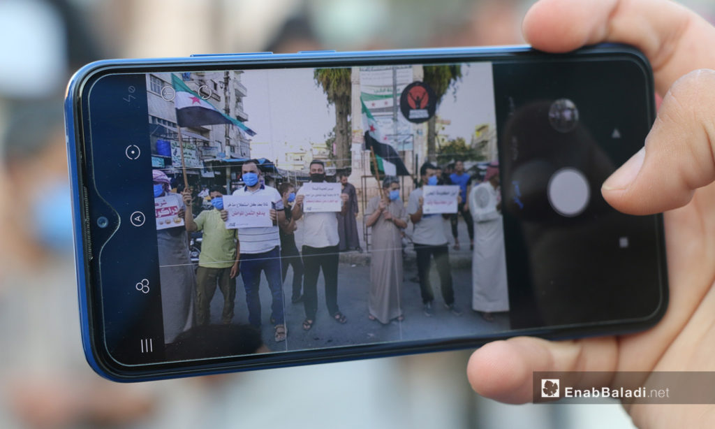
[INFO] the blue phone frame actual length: 15.4 centimeters
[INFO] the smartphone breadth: 8.2 centimeters
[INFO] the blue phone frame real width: 8.1 centimeters
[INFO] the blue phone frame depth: 13.4 centimeters
